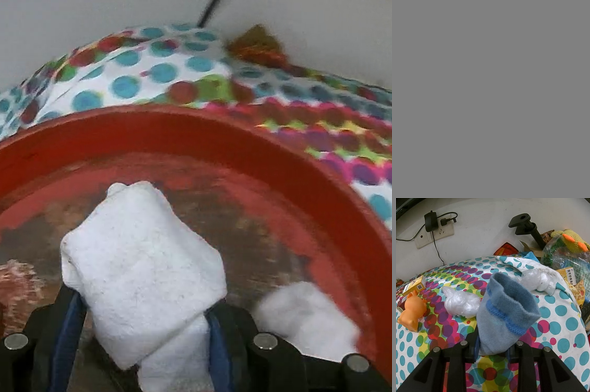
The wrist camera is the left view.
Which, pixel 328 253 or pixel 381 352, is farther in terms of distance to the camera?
pixel 328 253

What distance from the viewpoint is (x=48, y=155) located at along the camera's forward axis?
0.210m

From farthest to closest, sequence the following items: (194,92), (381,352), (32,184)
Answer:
1. (194,92)
2. (32,184)
3. (381,352)

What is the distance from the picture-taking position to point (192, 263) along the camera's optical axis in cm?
9.4

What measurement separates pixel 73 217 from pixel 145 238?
12.6 cm

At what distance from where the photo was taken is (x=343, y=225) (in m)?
0.195

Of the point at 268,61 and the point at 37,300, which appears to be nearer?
the point at 37,300

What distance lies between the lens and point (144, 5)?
0.315 metres

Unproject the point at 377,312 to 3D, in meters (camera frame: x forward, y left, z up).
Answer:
(0.173, -0.119, -0.072)

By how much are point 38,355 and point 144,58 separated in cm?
26.5

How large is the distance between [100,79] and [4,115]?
26.5 cm

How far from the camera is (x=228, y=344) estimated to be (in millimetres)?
77

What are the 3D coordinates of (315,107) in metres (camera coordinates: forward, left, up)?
(0.293, -0.119, 0.085)

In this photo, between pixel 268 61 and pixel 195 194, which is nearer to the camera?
pixel 195 194

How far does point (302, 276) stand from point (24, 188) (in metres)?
0.200

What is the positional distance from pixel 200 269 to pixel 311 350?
0.083 meters

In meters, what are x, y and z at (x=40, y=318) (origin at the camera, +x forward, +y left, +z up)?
(0.080, 0.044, -0.036)

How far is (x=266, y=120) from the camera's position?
0.878ft

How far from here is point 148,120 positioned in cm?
21.8

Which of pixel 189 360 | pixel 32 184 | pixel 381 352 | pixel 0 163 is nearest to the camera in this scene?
pixel 189 360

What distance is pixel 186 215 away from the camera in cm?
21.1

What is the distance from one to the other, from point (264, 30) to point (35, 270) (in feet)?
1.037

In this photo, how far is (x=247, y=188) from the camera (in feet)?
0.748
